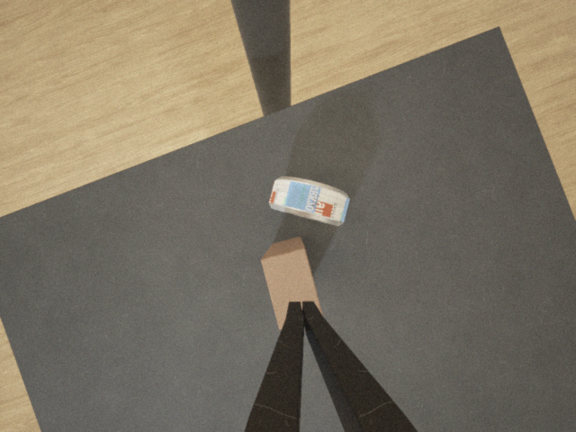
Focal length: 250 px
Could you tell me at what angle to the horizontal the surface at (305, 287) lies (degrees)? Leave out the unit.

0

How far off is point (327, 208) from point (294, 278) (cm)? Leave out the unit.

8

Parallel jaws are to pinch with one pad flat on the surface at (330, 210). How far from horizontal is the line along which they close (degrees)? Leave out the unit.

60

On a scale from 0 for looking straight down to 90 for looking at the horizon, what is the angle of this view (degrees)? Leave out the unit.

1

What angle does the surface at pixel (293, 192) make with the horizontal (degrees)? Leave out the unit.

26

